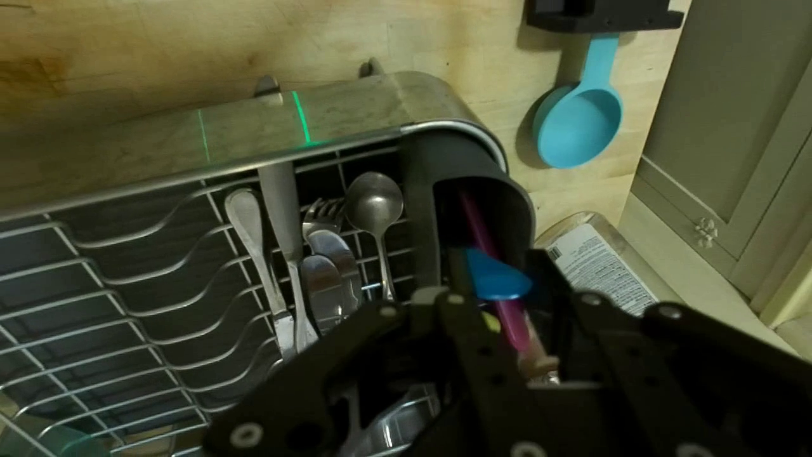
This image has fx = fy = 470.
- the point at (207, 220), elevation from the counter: 52 mm.
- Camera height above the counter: 319 mm.
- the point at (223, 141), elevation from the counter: 100 mm.
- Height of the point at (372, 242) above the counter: 48 mm.
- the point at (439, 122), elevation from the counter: 118 mm.
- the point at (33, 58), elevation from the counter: 0 mm.
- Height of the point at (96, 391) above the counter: 47 mm.
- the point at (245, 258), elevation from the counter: 51 mm.
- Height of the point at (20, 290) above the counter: 45 mm.
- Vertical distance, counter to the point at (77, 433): 55 mm.
